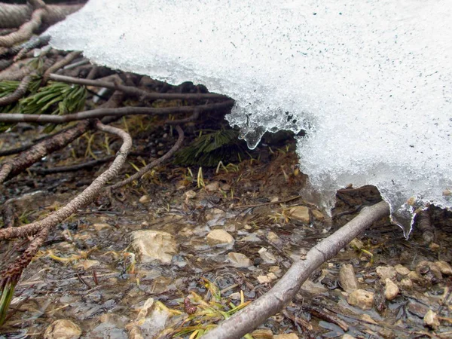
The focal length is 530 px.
Between the bare branch near column 154, row 162 and the flat rock near column 153, row 245, the nearer to the camera turns out to be the flat rock.
In the real world, the longest dimension of the flat rock near column 153, row 245 is about 0.072m.
A gripper closing on the bare branch near column 154, row 162 needs an opening of about 0.010m.
The bare branch near column 154, row 162 and the flat rock near column 153, row 245 are 0.217m apart.
